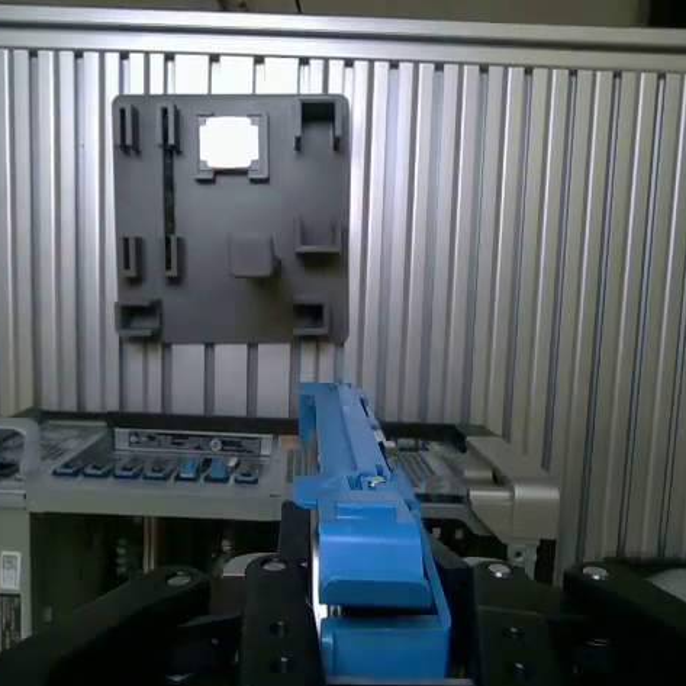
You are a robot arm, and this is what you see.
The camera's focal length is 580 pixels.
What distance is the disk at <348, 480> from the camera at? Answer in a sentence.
The disk at <348, 480> has a depth from the camera of 14.0 centimeters.
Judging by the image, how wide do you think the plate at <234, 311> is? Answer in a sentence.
The breadth of the plate at <234, 311> is about 20.6 centimeters.
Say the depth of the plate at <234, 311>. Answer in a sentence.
The photo places the plate at <234, 311> at a depth of 51.3 centimeters.
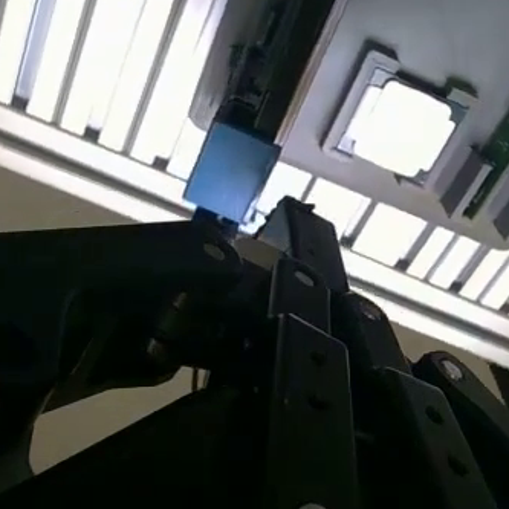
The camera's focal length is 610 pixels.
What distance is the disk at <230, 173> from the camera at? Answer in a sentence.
The disk at <230, 173> has a depth from the camera of 17.0 centimeters.
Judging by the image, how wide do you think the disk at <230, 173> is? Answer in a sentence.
The breadth of the disk at <230, 173> is about 2.0 centimeters.
